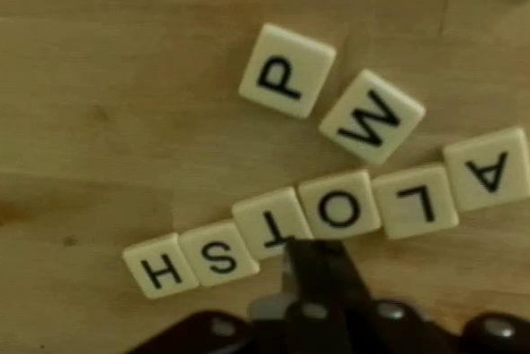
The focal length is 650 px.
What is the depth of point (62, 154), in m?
0.188
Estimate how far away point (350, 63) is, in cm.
16.0
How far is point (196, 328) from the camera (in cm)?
11.9
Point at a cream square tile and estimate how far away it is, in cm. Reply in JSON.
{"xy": [411, 191], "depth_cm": 17.2}
